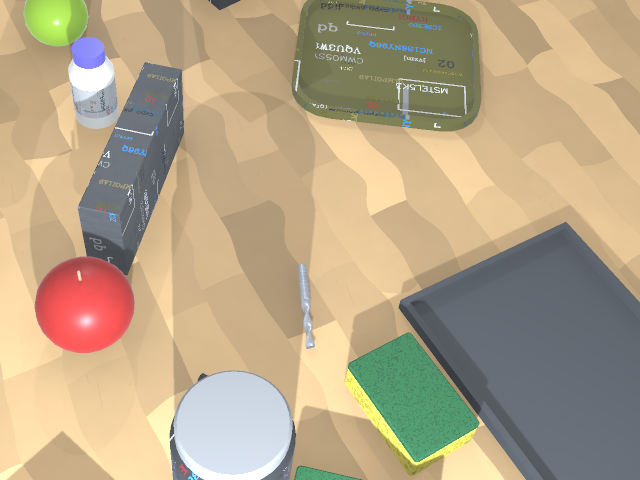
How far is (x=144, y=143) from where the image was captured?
0.80 metres

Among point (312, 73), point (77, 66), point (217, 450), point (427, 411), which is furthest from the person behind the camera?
point (312, 73)

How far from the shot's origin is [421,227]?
2.889ft

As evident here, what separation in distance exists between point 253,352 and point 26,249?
0.23 meters

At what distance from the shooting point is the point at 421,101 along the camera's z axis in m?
0.98

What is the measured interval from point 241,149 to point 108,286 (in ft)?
0.81

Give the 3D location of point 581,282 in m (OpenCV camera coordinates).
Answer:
(0.243, 0.039, 0.854)

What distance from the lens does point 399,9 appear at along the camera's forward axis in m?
1.07

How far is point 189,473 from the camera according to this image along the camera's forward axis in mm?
586

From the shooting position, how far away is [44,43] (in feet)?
3.18

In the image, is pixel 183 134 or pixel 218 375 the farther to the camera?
pixel 183 134

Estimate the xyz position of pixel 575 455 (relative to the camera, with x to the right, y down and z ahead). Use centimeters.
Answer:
(20.7, 17.5, 74.8)

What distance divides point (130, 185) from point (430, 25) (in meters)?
0.45

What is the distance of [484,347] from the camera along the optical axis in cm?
80.2

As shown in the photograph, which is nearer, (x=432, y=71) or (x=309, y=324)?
(x=309, y=324)

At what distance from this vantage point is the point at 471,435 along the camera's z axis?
0.73 metres

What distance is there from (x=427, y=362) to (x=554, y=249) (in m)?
0.20
